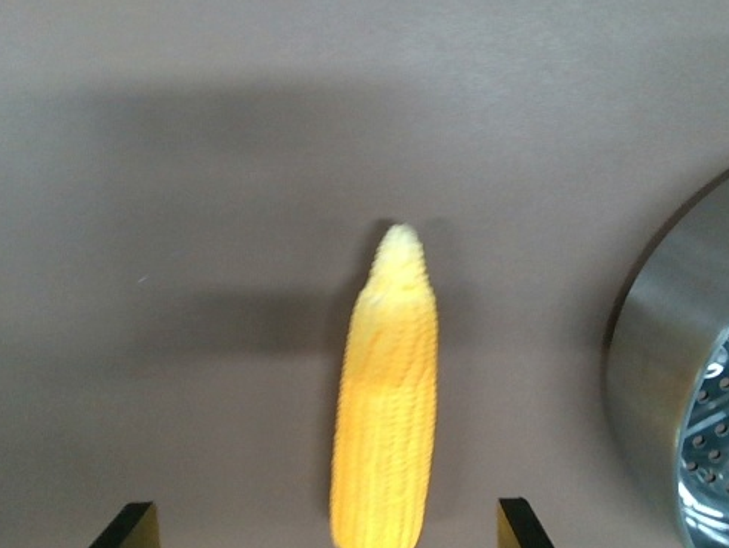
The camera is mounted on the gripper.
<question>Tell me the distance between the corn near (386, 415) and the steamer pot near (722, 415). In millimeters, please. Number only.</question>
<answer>181</answer>
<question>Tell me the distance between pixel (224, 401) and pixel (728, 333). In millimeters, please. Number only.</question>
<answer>235</answer>
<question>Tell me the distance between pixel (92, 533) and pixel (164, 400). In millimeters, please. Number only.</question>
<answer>106</answer>
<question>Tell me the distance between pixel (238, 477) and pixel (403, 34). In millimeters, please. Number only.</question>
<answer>245</answer>
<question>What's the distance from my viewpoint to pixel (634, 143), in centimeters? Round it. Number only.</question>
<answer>26</answer>
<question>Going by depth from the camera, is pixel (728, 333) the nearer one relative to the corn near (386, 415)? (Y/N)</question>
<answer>Y</answer>
